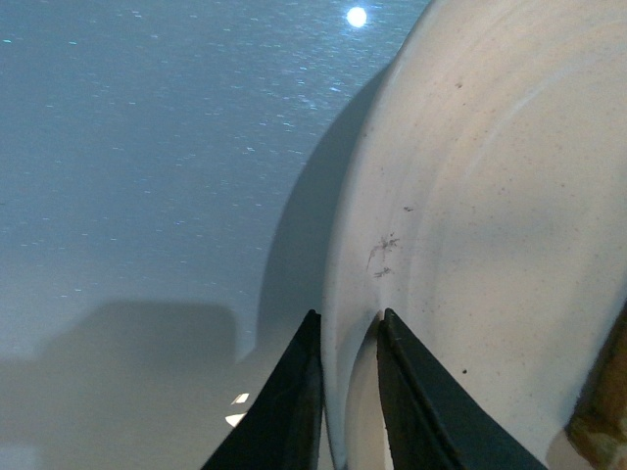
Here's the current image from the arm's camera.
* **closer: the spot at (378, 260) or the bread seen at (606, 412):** The spot at (378, 260).
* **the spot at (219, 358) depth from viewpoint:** 11.5 centimeters.
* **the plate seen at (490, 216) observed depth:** 10.7 centimeters.
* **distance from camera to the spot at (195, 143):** 10.6 centimeters.
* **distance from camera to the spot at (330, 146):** 11.1 centimeters.
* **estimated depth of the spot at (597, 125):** 11.2 centimeters.
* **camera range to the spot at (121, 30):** 10.1 centimeters.
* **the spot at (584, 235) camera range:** 11.5 centimeters.
